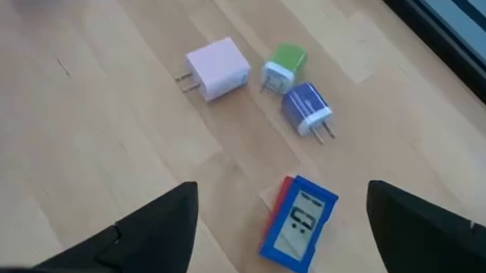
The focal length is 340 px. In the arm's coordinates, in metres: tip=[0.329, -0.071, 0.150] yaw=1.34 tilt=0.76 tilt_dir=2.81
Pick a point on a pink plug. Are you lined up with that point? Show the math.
Pink plug: at (219, 68)
Where the gripper would land, going straight down: (248, 244)
Error right in the image ≈ -0.028 m
Error up in the image ≈ 0.138 m
Image right, in the arm's axes = (cos(yaw), sin(yaw)) = (cos(1.34), sin(1.34)) = (0.229, 0.973)
Image up, in the arm's axes = (-sin(yaw), cos(yaw)) = (-0.973, 0.229)
Move = error right * image right + error up * image up = -0.028 * (0.229, 0.973) + 0.138 * (-0.973, 0.229) = (-0.141, 0.004) m
New position = tip + move = (0.329, -0.071) + (-0.141, 0.004) = (0.188, -0.067) m
Length of the move = sqrt((-0.141)^2 + 0.004^2) = 0.141 m
Lined up (within 0.02 m)? 0.141 >= 0.02, so no
